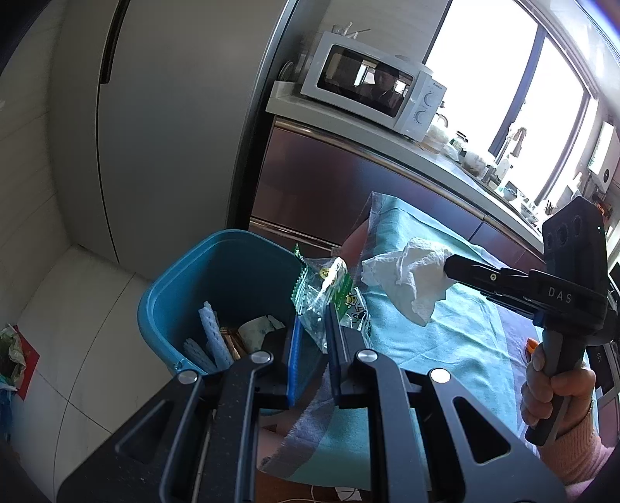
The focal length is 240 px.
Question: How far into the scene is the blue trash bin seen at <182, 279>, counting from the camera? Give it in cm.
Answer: 25.3 cm

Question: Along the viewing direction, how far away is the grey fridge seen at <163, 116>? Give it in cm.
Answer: 43.4 cm

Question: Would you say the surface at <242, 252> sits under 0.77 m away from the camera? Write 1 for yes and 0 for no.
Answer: 1

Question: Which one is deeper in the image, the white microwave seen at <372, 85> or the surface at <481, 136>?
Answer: the surface at <481, 136>

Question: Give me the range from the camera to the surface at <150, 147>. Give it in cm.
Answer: 48.5 cm

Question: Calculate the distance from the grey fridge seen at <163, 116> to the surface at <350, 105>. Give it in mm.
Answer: 556 mm

